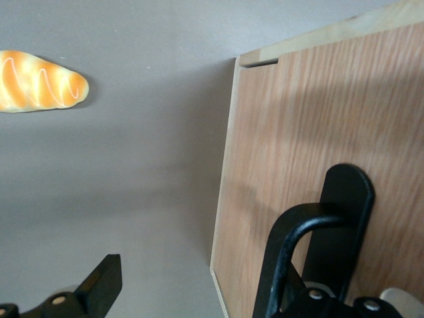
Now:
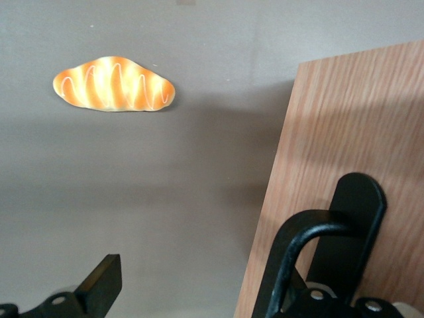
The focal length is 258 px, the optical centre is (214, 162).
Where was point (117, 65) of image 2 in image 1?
[9, 60]
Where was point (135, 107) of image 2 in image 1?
[42, 105]
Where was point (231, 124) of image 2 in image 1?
[159, 114]
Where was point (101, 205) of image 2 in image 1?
[28, 214]
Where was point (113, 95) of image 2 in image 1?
[10, 93]
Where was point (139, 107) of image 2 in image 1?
[47, 105]
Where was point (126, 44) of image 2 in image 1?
[24, 35]
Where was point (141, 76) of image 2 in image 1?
[41, 70]
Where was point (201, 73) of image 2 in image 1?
[117, 62]
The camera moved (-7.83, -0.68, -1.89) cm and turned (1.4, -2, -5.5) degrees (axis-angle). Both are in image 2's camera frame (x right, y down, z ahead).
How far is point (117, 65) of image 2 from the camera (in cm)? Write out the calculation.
Same point in image 1: (9, 60)
Lens distortion: small
Without the rotation = (9, 60) rotated by (-1.4, 2, 5.5) degrees = (35, 52)
Shift in x = 35 - 117 = -82 px
Pixels from centre = 35 - 214 = -179 px
Depth = (focal length * move right - pixels from centre * move ahead) / shift = (258 * (-7.83) - (-179) * (-1.89)) / (-82) = (-2020.14 - 338.31) / (-82) = -2358.45 / (-82) = 28.8 cm
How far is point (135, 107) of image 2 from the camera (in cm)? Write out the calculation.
Same point in image 1: (42, 105)
Lens distortion: small
Without the rotation = (42, 105) rotated by (-1.4, 2, 5.5) degrees = (61, 97)
Shift in x = 61 - 135 = -74 px
Pixels from centre = 61 - 214 = -153 px
Depth = (focal length * move right - pixels from centre * move ahead) / shift = (258 * (-7.83) - (-153) * (-1.89)) / (-74) = (-2020.14 - 289.17) / (-74) = -2309.31 / (-74) = 31.2 cm
